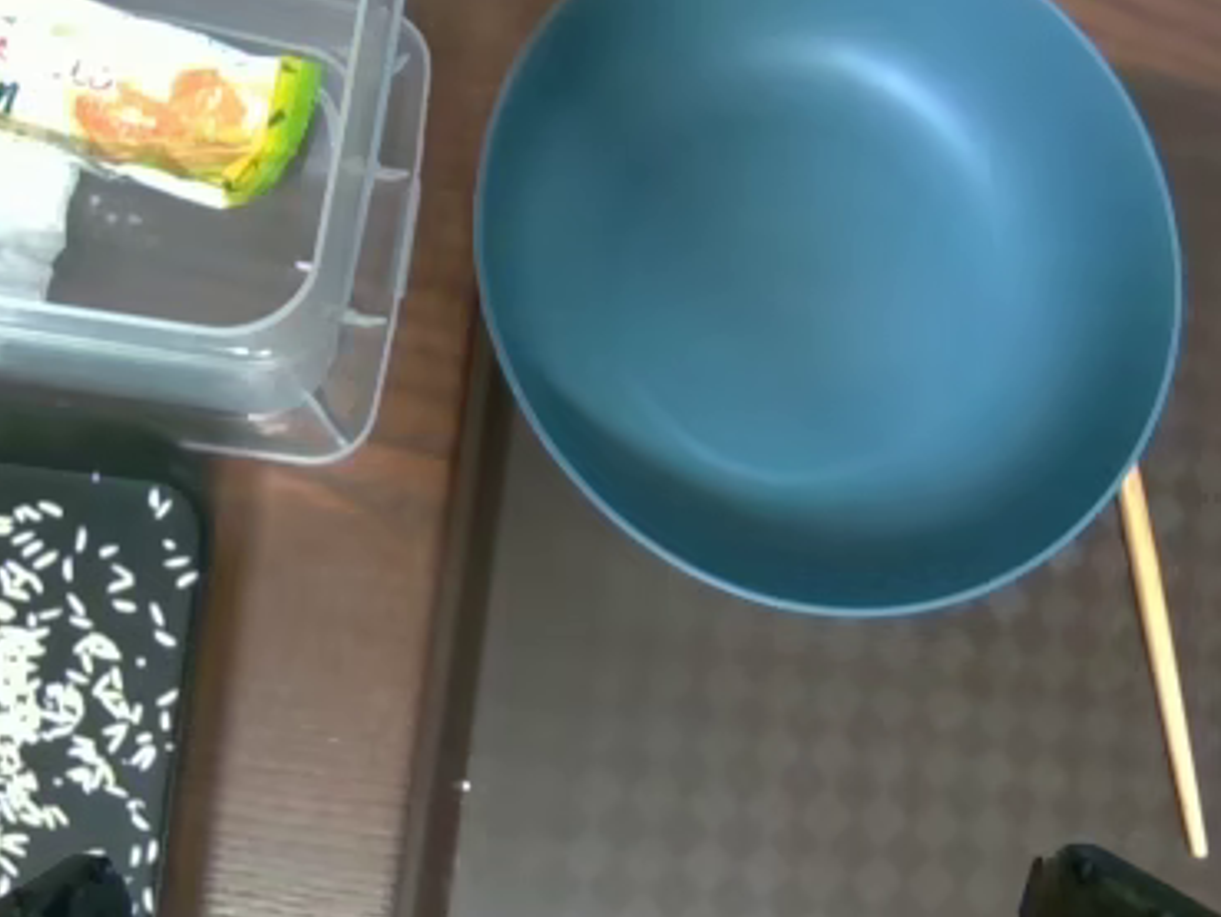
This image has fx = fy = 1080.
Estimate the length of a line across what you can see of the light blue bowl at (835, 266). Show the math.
Real span ≈ 19.8 cm
Edge pixels: (481, 273), (1179, 273)
Span in the image = 1179 − 481 = 698 px
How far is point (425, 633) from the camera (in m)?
0.31
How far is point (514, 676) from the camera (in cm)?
31.2
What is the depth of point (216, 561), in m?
0.30
